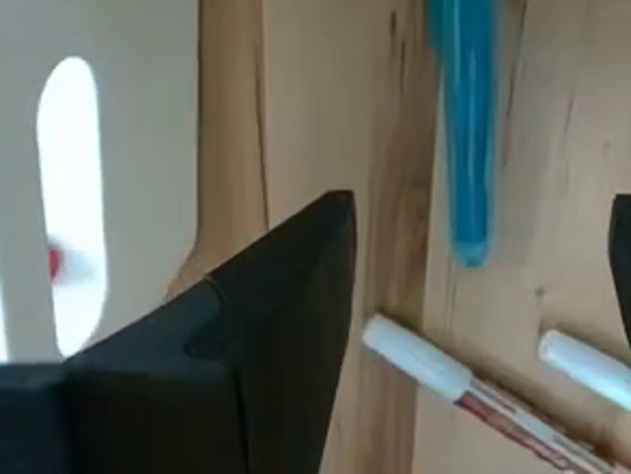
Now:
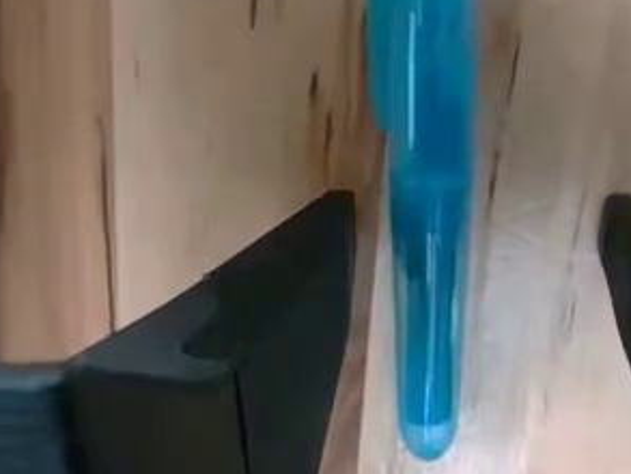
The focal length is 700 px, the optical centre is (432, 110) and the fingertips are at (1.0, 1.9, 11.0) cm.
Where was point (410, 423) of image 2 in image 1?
[459, 241]
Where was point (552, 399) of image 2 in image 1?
[558, 223]
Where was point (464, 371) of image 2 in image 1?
[495, 209]
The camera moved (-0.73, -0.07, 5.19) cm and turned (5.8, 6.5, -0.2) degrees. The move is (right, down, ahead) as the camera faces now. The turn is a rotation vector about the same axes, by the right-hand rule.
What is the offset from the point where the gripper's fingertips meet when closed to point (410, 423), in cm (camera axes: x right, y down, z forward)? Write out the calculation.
In image 1: (459, 241)
Lens distortion: small
With the camera's turn undone = (459, 241) rotated by (-5.8, -6.5, 0.2) degrees = (378, 316)
Disparity in y = 316 − 423 = -107 px
Pixels from centre = 316 − 110 = 206 px
Depth = (focal length × move down − pixels from centre × move ahead) / disparity = (700 × (-0.07) − 206 × 5.19) / (-107) = (-49 − 1069.14) / (-107) = -1118.14 / (-107) = 10.4 cm
Right of the camera = (x − centre x) × depth / focal length = (410 − 432) × 10.4 / 700 = -0.3 cm
Down from the camera = (y − centre y) × depth / focal length = (423 − 110) × 10.4 / 700 = 4.7 cm
From the fingertips = (right, down, depth) − fingertips = (-0.3, 4.7, 10.4) − (1.0, 1.9, 11.0) = (-1.3, 2.8, -0.6) cm
Is that point where the fingertips would close? no
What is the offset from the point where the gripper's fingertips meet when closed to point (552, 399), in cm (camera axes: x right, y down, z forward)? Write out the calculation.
In image 1: (558, 223)
Lens distortion: small
With the camera's turn undone = (558, 223) rotated by (-5.8, -6.5, 0.2) degrees = (479, 295)
Disparity in y = 295 − 399 = -104 px
Pixels from centre = 295 − 110 = 185 px
Depth = (focal length × move down − pixels from centre × move ahead) / disparity = (700 × (-0.07) − 185 × 5.19) / (-104) = (-49 − 960.15) / (-104) = -1009.15 / (-104) = 9.7 cm
Right of the camera = (x − centre x) × depth / focal length = (552 − 432) × 9.7 / 700 = 1.7 cm
Down from the camera = (y − centre y) × depth / focal length = (399 − 110) × 9.7 / 700 = 4.0 cm
From the fingertips = (right, down, depth) − fingertips = (1.7, 4.0, 9.7) − (1.0, 1.9, 11.0) = (0.7, 2.1, -1.3) cm
Is that point where the fingertips would close? maybe
